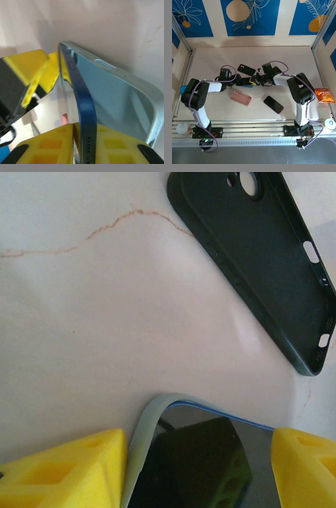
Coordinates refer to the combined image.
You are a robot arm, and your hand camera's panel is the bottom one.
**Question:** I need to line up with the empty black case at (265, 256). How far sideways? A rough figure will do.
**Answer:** 4 centimetres to the right

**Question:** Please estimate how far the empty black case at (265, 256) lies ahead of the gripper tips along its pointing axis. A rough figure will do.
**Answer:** 9 centimetres

